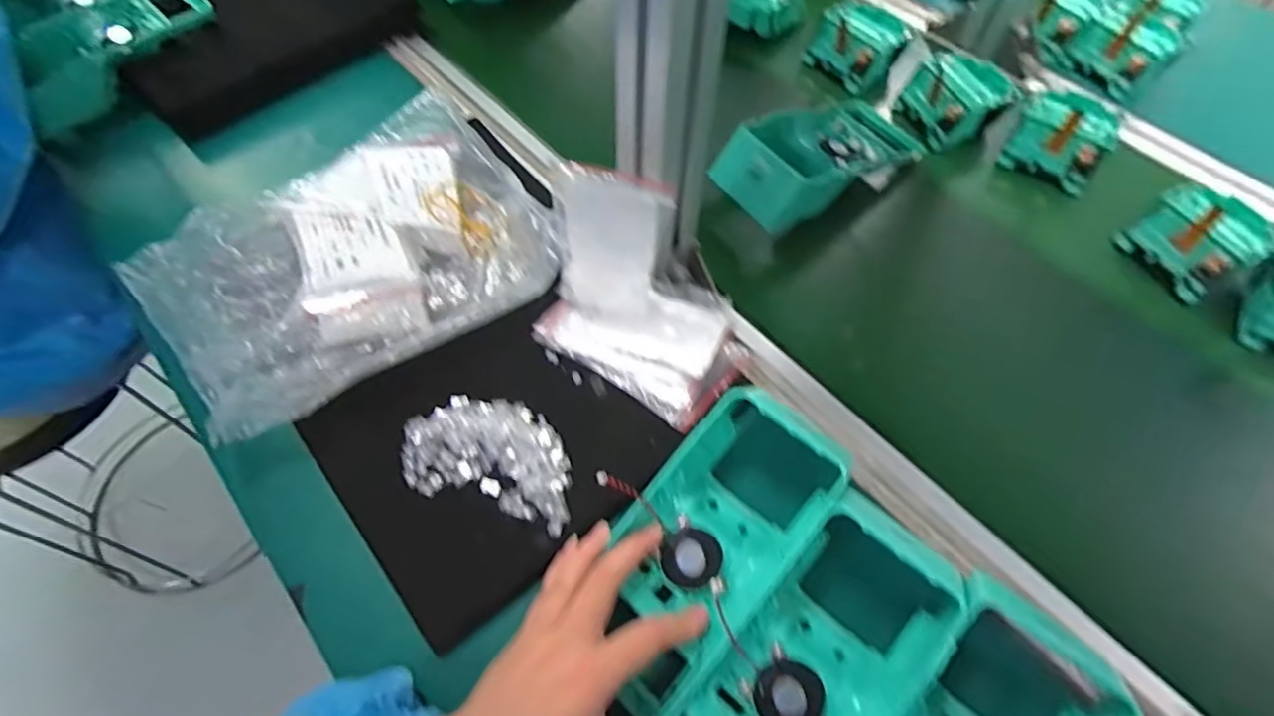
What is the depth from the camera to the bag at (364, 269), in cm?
45.1
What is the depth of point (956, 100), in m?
0.549
